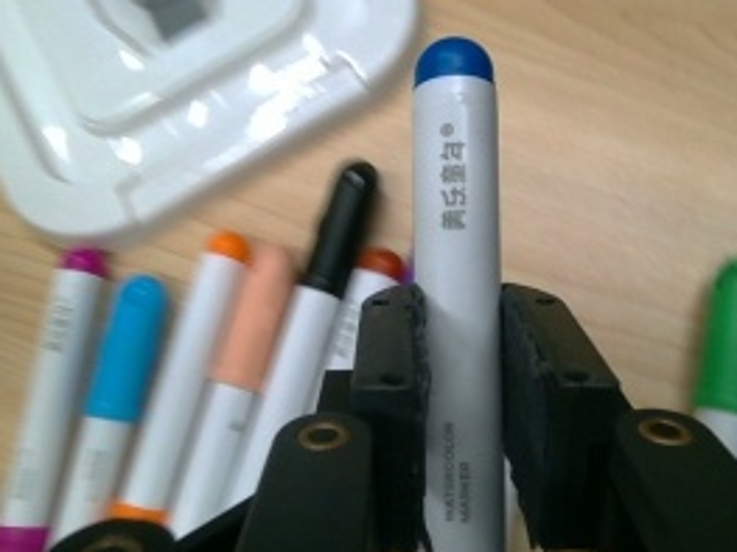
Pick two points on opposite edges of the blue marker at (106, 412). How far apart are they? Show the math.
Real size ≈ 1.6 cm
Edges: (84, 406), (135, 420)
Apparent size = √((135 − 84)² + (420 − 406)²) = 53 px
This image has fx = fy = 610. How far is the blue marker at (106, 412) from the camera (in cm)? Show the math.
Distance from the camera = focal length × real size / apparent size = 610 × 1.6 / 53 = 18.4 cm
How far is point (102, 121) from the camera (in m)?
0.223
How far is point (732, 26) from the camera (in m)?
0.215
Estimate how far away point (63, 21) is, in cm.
23.8
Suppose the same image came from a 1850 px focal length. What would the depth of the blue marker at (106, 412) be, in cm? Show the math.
Distance from the camera = focal length × real size / apparent size = 1850 × 1.6 / 53 = 55.8 cm
